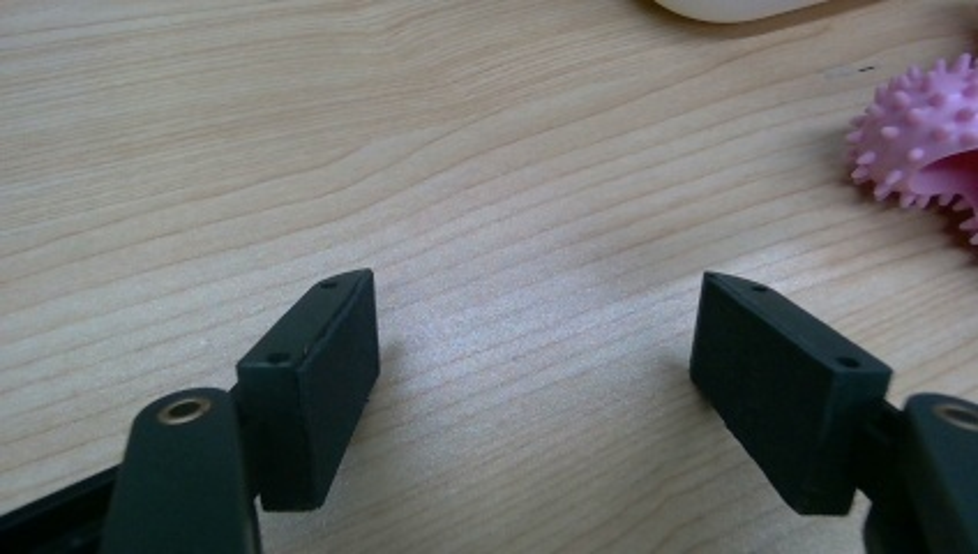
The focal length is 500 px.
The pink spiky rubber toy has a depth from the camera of 0.110 m.
